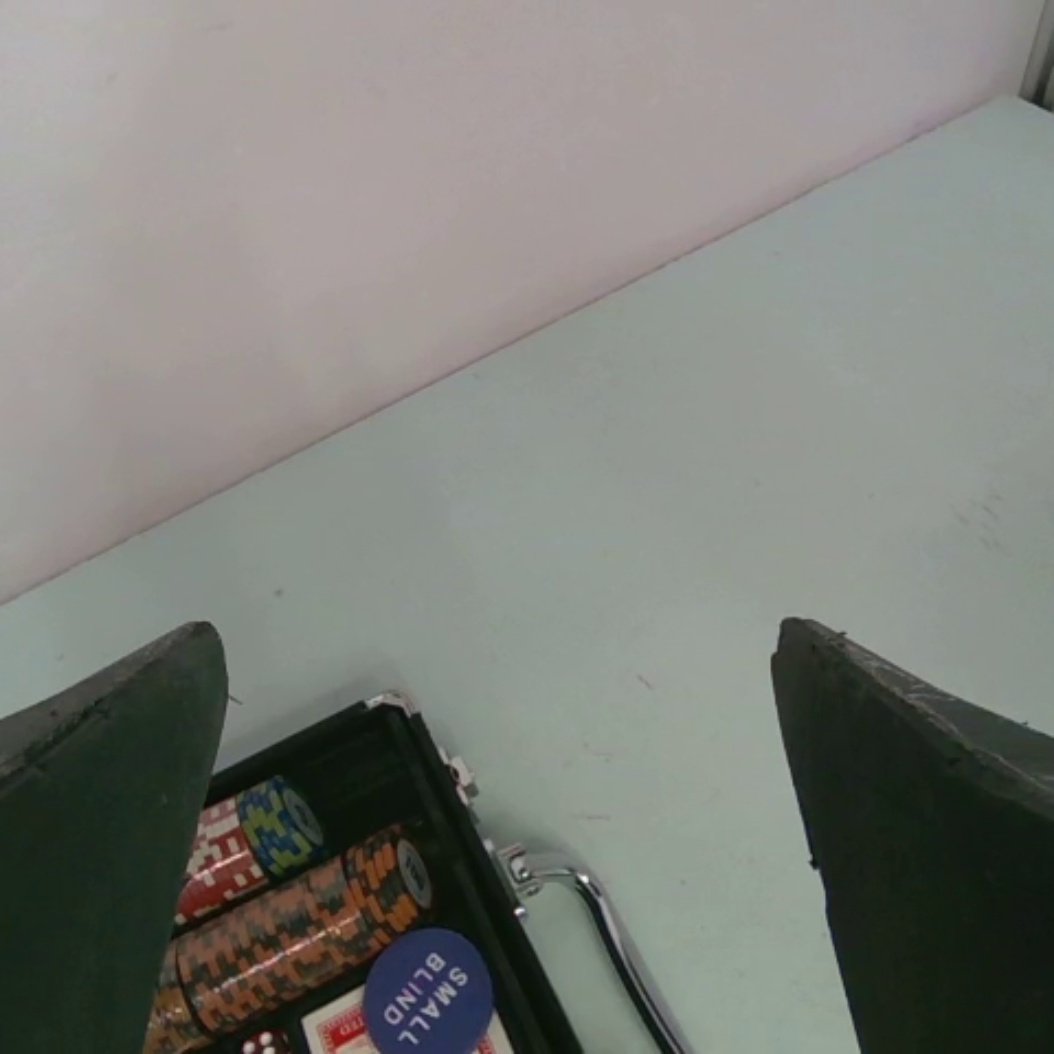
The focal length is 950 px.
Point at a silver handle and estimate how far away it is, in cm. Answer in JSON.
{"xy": [532, 868], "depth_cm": 37.9}
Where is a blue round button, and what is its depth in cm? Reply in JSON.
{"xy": [429, 1004], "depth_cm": 33.5}
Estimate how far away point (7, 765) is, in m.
0.09
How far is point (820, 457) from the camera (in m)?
0.49
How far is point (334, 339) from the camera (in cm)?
52.4
